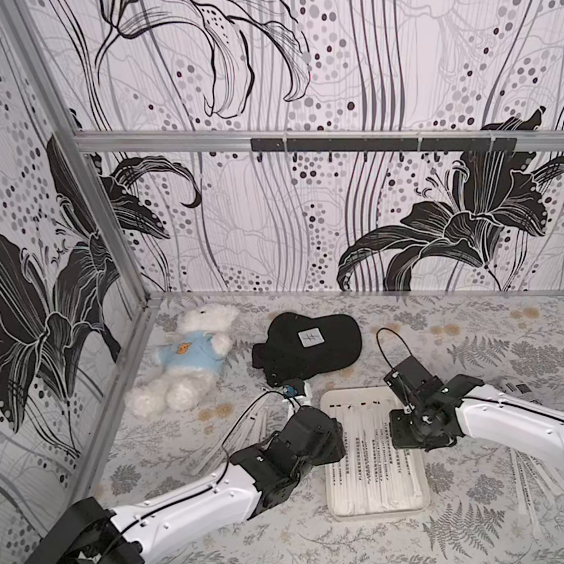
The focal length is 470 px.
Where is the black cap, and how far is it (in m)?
(296, 346), 1.087 m
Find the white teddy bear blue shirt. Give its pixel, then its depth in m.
(191, 360), 1.018 m
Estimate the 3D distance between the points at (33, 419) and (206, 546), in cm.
38.7
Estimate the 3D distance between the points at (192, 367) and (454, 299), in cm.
67.4
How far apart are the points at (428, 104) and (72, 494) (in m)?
1.045
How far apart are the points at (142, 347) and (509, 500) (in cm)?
88.7
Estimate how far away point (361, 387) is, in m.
1.058
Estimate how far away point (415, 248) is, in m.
1.185
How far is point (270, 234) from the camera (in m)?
1.142
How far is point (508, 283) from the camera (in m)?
1.266
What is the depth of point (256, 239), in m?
1.154
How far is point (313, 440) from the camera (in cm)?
66.8
